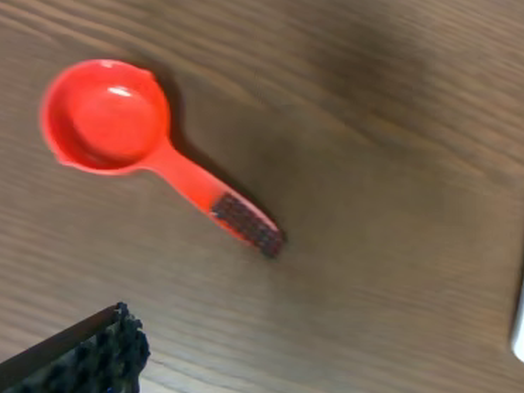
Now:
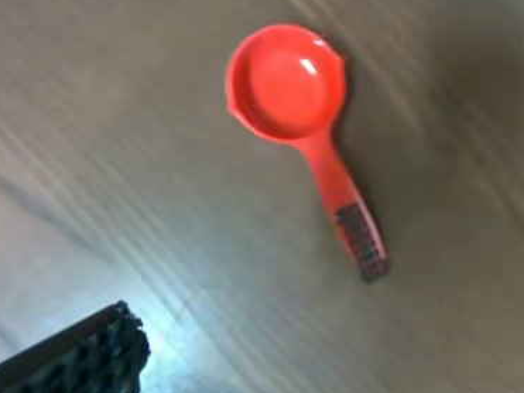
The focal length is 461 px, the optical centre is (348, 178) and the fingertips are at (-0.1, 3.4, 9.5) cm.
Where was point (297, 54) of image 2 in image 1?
[106, 86]
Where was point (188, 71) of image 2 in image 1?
[9, 148]
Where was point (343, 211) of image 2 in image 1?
[219, 205]
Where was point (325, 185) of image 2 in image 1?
[190, 189]
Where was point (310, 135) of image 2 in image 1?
[154, 151]
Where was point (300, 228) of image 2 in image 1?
[188, 241]
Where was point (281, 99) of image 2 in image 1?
[113, 132]
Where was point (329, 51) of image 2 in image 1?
[135, 70]
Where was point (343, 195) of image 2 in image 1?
[212, 191]
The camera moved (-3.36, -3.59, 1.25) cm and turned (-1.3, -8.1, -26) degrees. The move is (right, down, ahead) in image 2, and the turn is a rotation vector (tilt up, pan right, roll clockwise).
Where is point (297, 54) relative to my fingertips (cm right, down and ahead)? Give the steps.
Match in image 1: (106, 86)
Lens distortion: small
Corrected for the turn = (106, 86) rotated by (1.3, 8.1, 26) degrees = (243, 2)
Parallax in x = 243 - 297 = -54 px
Pixels from centre = 243 - 348 = -105 px
Depth = (focal length * move right - pixels from centre * move ahead) / parallax = (461 * (-3.36) - (-105) * 1.25) / (-54) = (-1548.96 - (-131.25)) / (-54) = -1417.71 / (-54) = 26.3 cm
Right of the camera = (x - centre x) * depth / focal length = (297 - 348) * 26.3 / 461 = -2.9 cm
Down from the camera = (y - centre y) * depth / focal length = (54 - 178) * 26.3 / 461 = -7.1 cm
Offset = (right, down, depth) - fingertips = (-2.9, -7.1, 26.3) - (-0.1, 3.4, 9.5) = (-2.8, -10.5, 16.8) cm
Would the fingertips close on that exact spot? no
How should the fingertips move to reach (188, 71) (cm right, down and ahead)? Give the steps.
Match in image 1: (9, 148)
Lens distortion: small
Corrected for the turn = (9, 148) rotated by (1.3, 8.1, 26) degrees = (142, 20)
Parallax in y = 20 - 71 = -51 px
Pixels from centre = 20 - 178 = -158 px
Depth = (focal length * move down - pixels from centre * move ahead) / parallax = (461 * (-3.59) - (-158) * 1.25) / (-51) = (-1654.99 - (-197.5)) / (-51) = -1457.49 / (-51) = 28.6 cm
Right of the camera = (x - centre x) * depth / focal length = (188 - 348) * 28.6 / 461 = -9.9 cm
Down from the camera = (y - centre y) * depth / focal length = (71 - 178) * 28.6 / 461 = -6.6 cm
Offset = (right, down, depth) - fingertips = (-9.9, -6.6, 28.6) - (-0.1, 3.4, 9.5) = (-9.8, -10.0, 19.1) cm
Would the fingertips close on that exact spot? no
